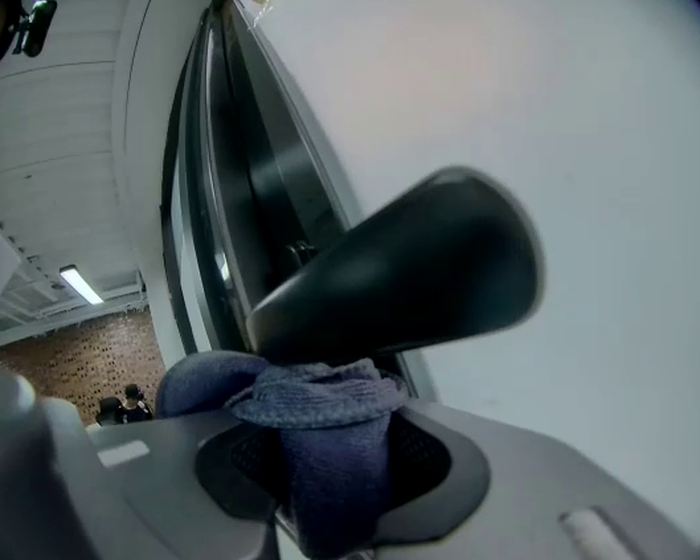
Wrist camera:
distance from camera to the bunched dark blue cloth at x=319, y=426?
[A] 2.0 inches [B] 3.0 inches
[A] 2.0 inches
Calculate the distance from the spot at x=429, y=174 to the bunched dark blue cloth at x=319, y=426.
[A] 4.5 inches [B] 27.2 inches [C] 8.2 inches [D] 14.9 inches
[A] 4.5 inches
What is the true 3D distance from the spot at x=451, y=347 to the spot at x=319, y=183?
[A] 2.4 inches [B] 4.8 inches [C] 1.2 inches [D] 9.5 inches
[B] 4.8 inches
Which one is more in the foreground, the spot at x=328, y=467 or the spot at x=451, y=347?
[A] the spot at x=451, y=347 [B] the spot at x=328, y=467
[B] the spot at x=328, y=467
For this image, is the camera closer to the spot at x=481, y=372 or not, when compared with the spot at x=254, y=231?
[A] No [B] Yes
[B] Yes
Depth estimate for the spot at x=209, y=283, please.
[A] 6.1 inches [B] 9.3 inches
[A] 6.1 inches
